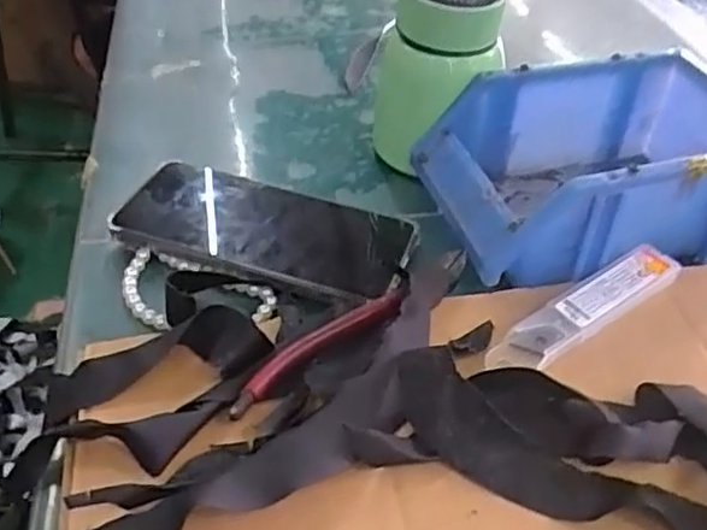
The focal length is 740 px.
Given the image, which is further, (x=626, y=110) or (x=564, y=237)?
(x=626, y=110)

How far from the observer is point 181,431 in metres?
0.310

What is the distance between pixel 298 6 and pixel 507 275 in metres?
0.423

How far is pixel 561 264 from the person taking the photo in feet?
1.315

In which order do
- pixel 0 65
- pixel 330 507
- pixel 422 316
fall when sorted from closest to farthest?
1. pixel 330 507
2. pixel 422 316
3. pixel 0 65

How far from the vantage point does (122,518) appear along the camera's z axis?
285 millimetres

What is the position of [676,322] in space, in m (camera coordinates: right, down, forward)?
(0.168, 0.030, 0.384)

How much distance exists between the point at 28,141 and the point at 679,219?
6.870ft

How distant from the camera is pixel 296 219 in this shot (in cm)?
42.8

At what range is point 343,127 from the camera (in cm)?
54.6

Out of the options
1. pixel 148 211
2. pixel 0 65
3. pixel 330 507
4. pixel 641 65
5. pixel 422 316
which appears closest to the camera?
pixel 330 507

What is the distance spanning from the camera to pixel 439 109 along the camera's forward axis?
1.506 ft

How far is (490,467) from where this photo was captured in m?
0.305

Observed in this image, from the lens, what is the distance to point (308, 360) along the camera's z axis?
1.117ft

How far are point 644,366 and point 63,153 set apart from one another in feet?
5.269

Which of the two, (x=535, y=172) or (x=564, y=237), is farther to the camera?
(x=535, y=172)

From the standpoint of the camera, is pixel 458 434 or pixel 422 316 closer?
pixel 458 434

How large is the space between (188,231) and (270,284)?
5.8 cm

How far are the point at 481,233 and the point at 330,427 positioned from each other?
0.145m

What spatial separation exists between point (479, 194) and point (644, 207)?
0.282ft

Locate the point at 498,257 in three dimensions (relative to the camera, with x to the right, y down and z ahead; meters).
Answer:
(0.074, -0.004, 0.380)

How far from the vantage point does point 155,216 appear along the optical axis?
1.364 feet

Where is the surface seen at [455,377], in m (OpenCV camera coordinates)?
(0.043, 0.047, 0.310)
